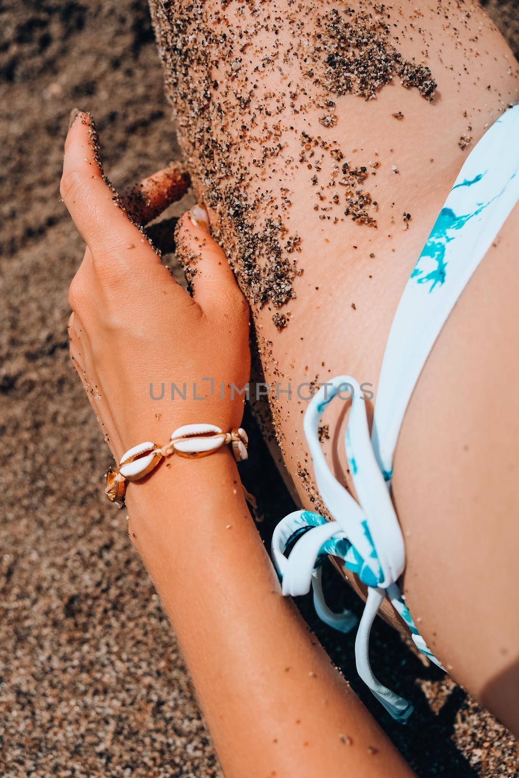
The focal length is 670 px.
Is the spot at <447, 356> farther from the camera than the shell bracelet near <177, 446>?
No

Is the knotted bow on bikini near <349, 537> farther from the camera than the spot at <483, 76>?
No

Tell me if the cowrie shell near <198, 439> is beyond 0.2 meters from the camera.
Yes

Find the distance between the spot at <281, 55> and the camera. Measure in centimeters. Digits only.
34.8

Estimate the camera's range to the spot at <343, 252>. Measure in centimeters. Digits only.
33.2

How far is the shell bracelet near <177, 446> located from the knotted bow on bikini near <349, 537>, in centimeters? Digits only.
9.2

